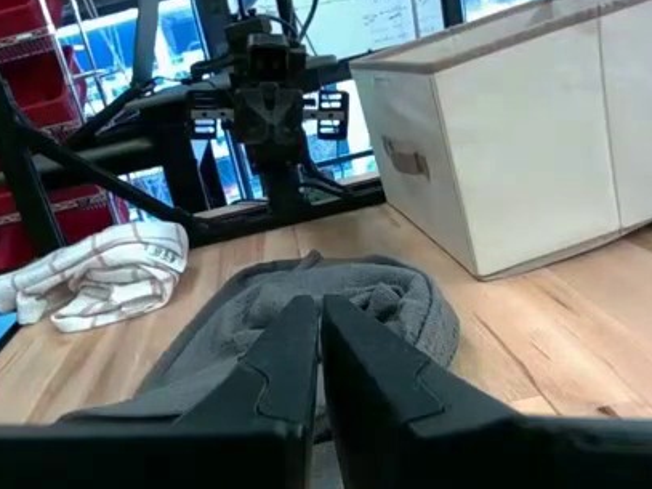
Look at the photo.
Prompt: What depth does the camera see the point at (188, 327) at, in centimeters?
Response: I'd say 49.7 cm.

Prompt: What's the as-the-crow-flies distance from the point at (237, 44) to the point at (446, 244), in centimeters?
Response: I get 32.9 cm.

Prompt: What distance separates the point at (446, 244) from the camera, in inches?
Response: The point at (446, 244) sits about 21.8 in away.

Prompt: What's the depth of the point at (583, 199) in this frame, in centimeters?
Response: The camera is 48.7 cm from the point at (583, 199).

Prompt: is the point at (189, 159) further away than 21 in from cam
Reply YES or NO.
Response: YES

